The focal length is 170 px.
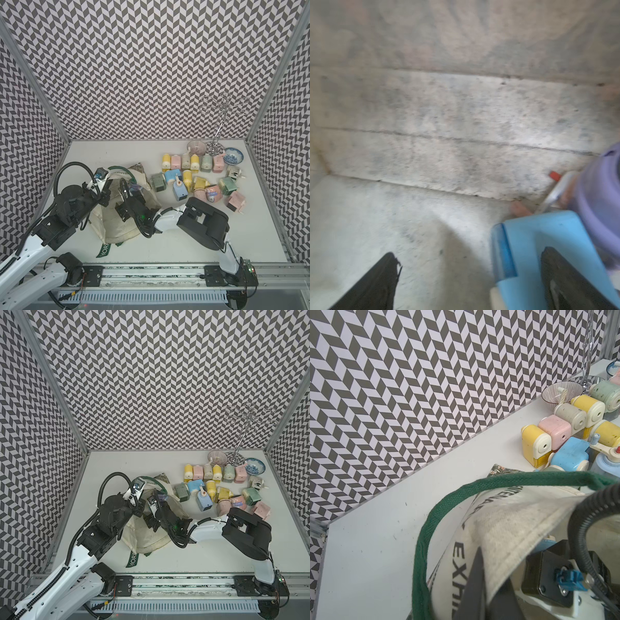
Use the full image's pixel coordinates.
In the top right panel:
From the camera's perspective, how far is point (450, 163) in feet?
0.583

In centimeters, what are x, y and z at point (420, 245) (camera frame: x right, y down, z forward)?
(-4.2, 8.0, 15.9)

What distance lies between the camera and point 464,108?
141 mm

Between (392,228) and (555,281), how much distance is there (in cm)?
14.0

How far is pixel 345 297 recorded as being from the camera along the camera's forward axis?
5.8 cm

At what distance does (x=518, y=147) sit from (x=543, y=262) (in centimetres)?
8.6

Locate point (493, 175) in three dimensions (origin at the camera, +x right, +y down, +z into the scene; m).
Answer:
(0.029, 0.020, 0.180)

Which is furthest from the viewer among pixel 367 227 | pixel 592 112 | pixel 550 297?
pixel 367 227

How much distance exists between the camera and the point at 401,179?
0.627 feet

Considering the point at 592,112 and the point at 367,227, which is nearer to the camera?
the point at 592,112

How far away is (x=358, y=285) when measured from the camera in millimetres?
64

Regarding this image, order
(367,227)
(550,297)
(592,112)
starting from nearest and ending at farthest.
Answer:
(550,297) → (592,112) → (367,227)

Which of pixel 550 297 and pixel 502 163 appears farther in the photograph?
pixel 502 163

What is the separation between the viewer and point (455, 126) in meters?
0.151

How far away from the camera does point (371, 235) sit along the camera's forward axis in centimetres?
16.0

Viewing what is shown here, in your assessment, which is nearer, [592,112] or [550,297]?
[550,297]

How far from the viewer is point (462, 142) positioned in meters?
0.161

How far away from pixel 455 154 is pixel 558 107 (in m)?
0.091

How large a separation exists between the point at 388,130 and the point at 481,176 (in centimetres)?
10.2

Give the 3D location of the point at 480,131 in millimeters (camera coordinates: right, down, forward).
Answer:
(13, -19, 152)

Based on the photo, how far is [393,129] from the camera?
0.161 metres

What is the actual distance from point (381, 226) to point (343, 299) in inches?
4.59
